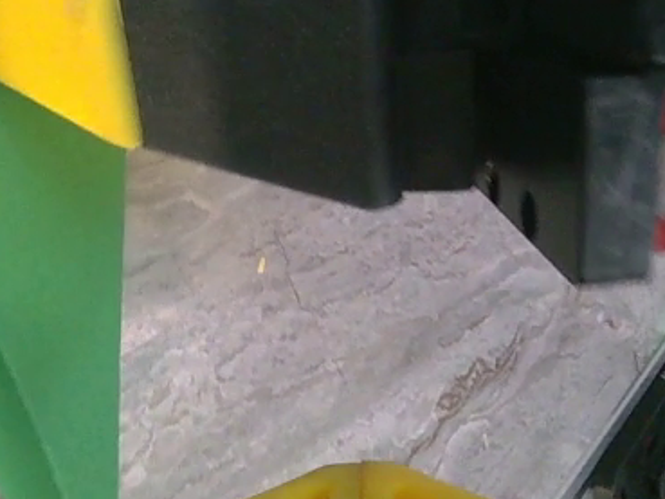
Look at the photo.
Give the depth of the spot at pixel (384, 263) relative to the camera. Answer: ~19.3 cm
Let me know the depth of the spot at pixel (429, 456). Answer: ~22.0 cm
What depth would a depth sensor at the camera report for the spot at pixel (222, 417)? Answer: ~15.9 cm
